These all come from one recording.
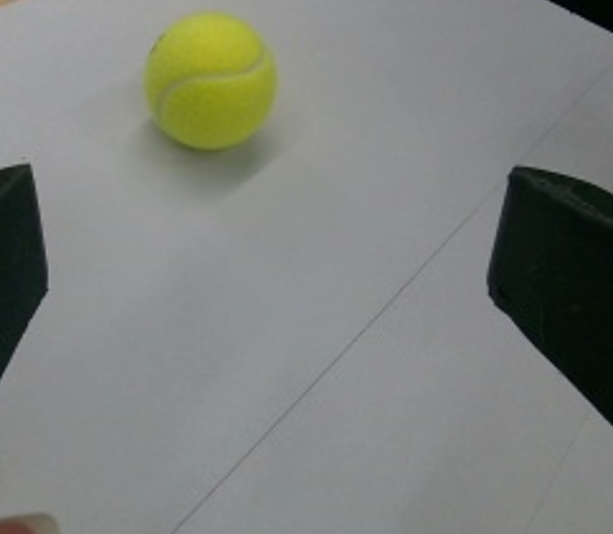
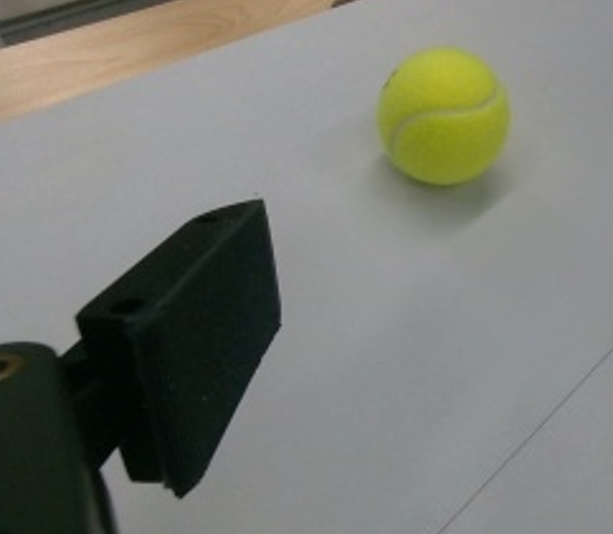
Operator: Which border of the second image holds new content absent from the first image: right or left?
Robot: left
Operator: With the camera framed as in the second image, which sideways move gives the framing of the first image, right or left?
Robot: right
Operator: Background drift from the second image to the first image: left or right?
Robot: left
